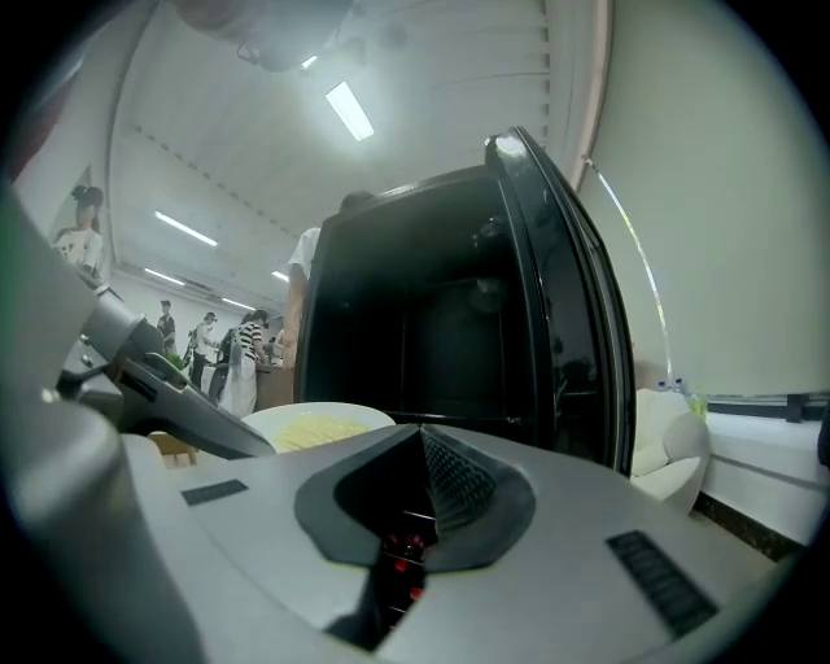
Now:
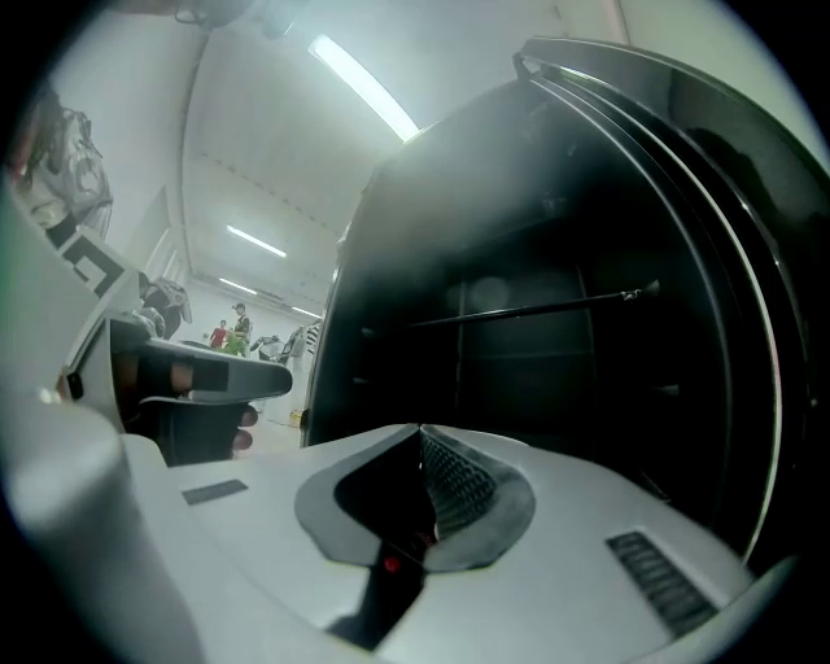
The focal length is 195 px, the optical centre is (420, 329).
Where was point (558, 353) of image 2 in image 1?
[479, 399]
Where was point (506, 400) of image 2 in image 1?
hidden
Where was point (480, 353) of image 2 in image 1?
[420, 394]
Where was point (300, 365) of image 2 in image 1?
[239, 372]
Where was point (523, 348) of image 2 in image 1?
[453, 393]
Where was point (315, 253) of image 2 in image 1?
[249, 242]
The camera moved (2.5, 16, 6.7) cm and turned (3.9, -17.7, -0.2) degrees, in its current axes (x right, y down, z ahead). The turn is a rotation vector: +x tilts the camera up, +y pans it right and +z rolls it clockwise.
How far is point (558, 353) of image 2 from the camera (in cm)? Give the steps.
Same point in image 1: (479, 399)
Lens distortion: too large to triangulate
Estimated depth ~ 31.4 cm
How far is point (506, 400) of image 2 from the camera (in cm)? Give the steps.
Same point in image 1: hidden, so can't triangulate
Estimated depth ~ 35.2 cm
